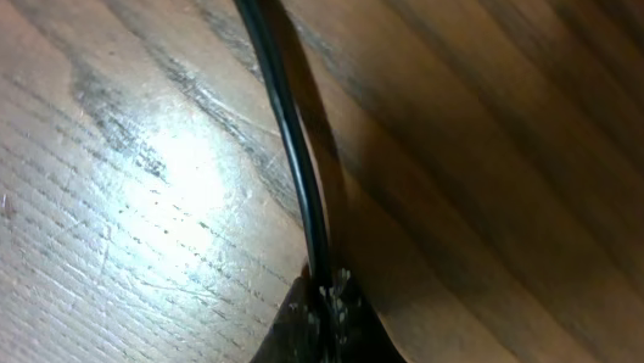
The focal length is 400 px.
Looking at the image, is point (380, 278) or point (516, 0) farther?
point (380, 278)

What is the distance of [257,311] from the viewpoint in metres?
0.10

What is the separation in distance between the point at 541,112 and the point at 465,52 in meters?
0.02

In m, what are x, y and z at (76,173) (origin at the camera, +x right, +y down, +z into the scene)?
(-0.057, -0.002, 0.091)

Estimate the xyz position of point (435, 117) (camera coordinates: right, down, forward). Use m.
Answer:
(0.023, -0.013, 0.080)

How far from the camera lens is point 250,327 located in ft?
0.34

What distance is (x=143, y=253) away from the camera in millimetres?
98

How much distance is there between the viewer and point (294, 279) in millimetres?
97

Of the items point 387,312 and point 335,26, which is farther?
point 387,312

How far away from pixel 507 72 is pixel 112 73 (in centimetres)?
8.0

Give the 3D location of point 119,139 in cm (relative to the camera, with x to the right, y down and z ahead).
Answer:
(-4.5, -0.9, 8.7)

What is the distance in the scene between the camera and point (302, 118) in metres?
0.08

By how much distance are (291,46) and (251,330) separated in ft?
0.23

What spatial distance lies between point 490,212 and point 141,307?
0.09m

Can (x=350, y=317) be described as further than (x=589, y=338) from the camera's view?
No

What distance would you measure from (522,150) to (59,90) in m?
0.10

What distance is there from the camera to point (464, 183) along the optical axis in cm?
8.5

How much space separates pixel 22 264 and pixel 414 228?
0.329ft

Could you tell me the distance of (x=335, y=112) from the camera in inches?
3.20

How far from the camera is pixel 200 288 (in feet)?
0.33

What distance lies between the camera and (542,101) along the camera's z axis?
77 millimetres
